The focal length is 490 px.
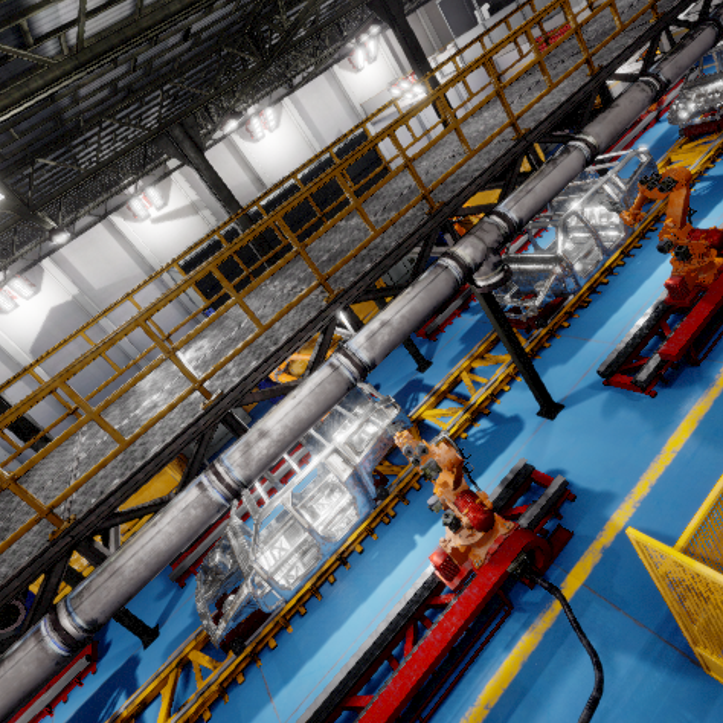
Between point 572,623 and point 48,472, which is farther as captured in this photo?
point 48,472

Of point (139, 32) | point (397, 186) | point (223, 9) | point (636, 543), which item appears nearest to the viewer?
point (636, 543)

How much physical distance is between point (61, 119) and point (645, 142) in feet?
53.0

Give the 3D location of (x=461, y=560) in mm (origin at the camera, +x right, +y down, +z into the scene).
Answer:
(1343, 2632, 6893)

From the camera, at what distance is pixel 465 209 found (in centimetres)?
704

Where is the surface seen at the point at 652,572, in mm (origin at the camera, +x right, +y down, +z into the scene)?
(2423, 1732, 4281)

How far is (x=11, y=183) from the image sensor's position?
12.8 meters

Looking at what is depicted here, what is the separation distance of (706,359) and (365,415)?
5443 millimetres

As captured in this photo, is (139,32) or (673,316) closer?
(139,32)

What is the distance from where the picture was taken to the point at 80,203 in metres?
23.9

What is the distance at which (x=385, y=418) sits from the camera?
850 centimetres

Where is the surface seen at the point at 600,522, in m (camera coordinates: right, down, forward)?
(3.16, 2.09, 6.73)

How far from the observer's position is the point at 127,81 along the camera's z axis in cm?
1096

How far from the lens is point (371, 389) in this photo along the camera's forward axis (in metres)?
8.99

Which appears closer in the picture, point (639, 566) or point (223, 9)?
point (639, 566)

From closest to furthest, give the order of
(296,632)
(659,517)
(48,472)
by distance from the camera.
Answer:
1. (659,517)
2. (48,472)
3. (296,632)

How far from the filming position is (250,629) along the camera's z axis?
844 centimetres

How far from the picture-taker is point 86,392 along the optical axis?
26659 mm

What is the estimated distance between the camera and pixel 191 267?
18.6 m

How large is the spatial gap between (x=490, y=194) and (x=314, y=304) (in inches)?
478

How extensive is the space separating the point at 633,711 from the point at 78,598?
5.64m

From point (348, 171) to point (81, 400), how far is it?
17.9m

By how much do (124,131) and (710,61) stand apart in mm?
20732
